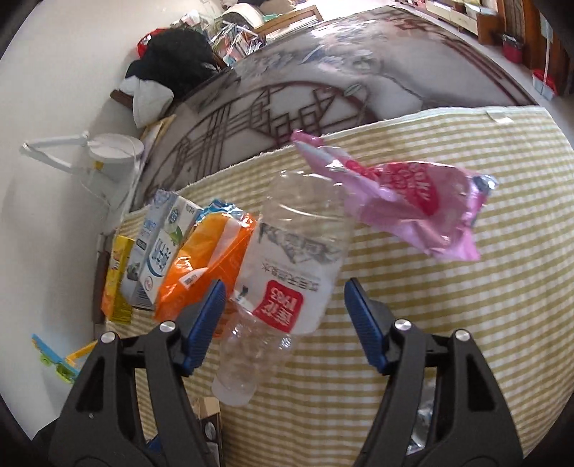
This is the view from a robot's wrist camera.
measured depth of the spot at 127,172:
43.5 centimeters.
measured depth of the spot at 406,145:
16.0 centimeters.
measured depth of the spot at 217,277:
12.7 centimeters.
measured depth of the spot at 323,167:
13.7 centimeters.
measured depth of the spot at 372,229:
15.0 centimeters.
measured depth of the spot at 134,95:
49.7 centimeters.
